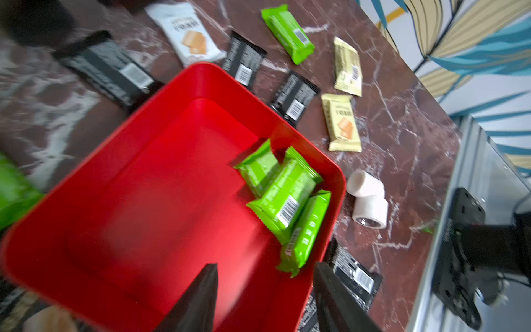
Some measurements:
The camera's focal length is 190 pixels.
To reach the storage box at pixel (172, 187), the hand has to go left.
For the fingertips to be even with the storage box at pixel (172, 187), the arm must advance 9 centimeters.
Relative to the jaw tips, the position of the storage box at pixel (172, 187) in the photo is higher.
